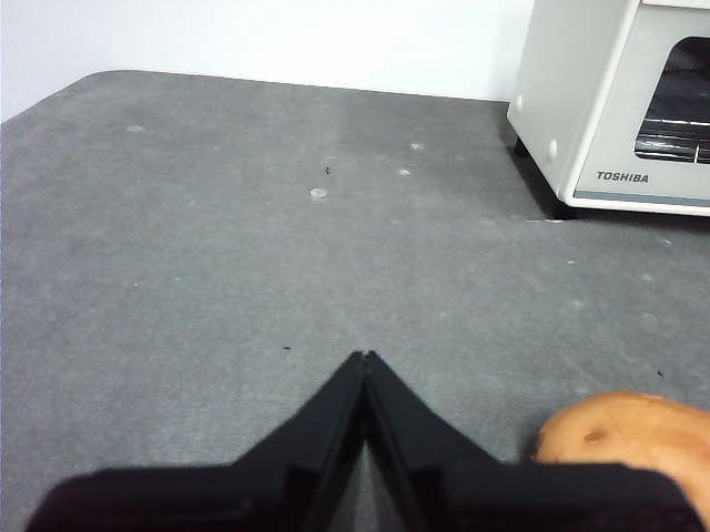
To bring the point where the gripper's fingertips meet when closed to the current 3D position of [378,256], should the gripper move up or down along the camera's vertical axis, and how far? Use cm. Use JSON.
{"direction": "up", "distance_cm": 3.7}

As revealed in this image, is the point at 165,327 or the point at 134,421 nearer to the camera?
the point at 134,421

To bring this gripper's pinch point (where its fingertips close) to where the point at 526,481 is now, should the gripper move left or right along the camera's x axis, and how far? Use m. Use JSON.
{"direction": "right", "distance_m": 0.017}

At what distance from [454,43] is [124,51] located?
1.514 feet

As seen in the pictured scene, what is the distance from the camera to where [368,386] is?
10.9 cm

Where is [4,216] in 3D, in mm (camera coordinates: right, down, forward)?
(-272, -38, 383)

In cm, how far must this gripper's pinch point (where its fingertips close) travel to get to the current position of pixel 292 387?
15.6

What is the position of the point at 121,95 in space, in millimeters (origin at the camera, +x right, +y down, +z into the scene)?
(-297, -211, 623)

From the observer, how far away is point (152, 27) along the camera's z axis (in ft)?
2.278

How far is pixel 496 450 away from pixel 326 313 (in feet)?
0.425

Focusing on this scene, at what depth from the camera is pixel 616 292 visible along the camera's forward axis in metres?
0.362

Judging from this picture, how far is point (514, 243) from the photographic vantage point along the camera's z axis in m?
0.407

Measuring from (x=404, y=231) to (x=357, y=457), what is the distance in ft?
0.997

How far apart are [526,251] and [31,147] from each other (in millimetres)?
465

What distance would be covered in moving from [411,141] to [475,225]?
7.42 inches

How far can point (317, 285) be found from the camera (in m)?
0.343

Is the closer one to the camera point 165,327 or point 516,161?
point 165,327

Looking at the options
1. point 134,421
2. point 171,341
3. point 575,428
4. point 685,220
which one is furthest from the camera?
point 685,220

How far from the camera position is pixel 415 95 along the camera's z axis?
0.721m

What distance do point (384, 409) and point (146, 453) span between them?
17.9 centimetres

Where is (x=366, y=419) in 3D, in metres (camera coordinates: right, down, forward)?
(0.001, 0.035, 0.114)

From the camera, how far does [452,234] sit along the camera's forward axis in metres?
0.412

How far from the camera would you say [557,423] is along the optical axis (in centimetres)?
21.5

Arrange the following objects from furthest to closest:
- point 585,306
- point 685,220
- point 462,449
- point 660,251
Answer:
point 685,220 → point 660,251 → point 585,306 → point 462,449

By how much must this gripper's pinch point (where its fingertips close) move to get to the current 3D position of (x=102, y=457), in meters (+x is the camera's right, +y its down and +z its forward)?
(-0.119, 0.057, 0.107)

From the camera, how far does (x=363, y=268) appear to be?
0.363m

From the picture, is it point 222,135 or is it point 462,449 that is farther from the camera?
point 222,135
